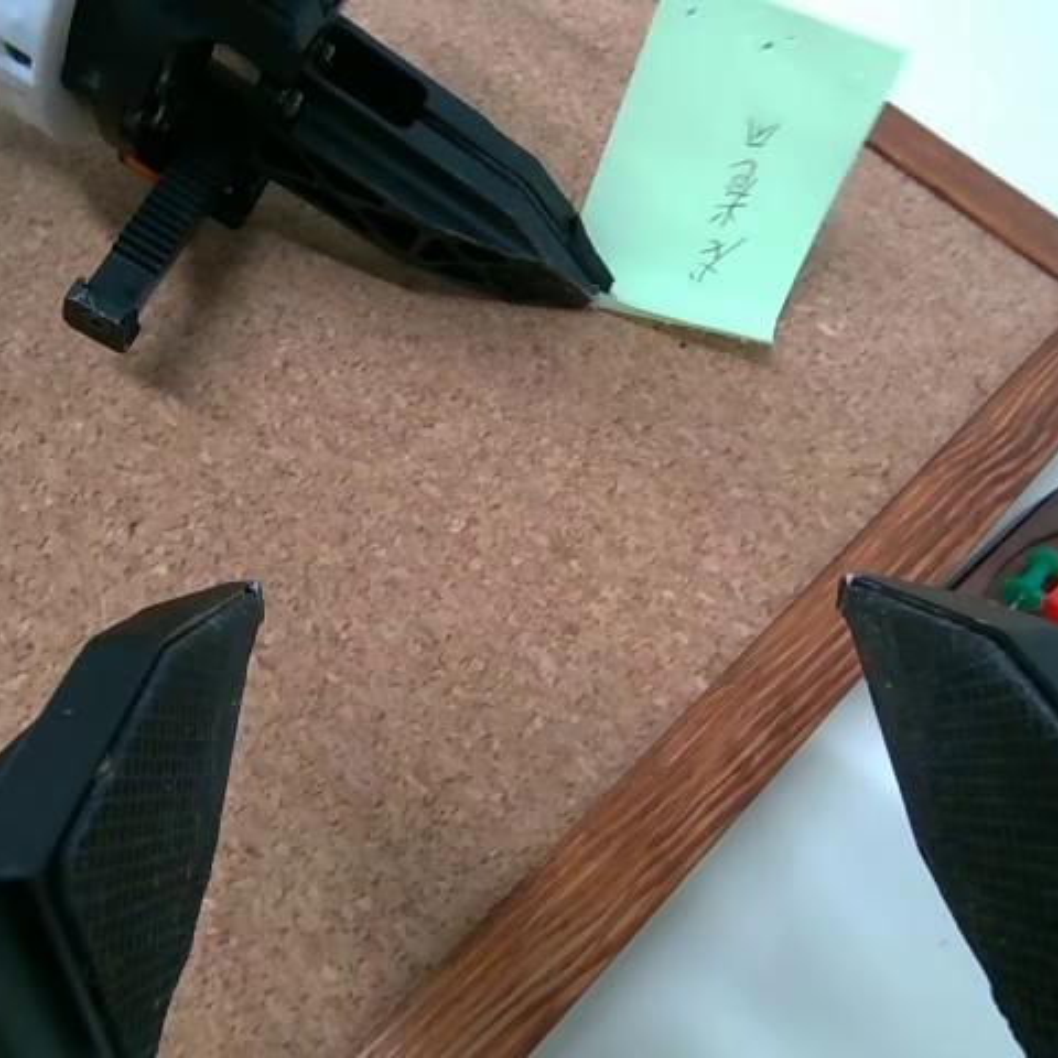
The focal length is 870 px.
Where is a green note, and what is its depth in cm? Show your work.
Location: (752, 100)
Endpoints: (615, 128), (828, 206)
Apparent span = sqrt((828 - 615)^2 + (206 - 128)^2) = 227 px
True span: about 5.0 cm
Distance from the camera = focal length * true span / apparent span = 870 * 5.0 / 227 = 19.2 cm
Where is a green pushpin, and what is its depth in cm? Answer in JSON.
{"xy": [1021, 589], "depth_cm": 17.1}
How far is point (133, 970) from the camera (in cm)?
6.8
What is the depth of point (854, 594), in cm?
10.1
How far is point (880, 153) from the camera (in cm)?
23.2
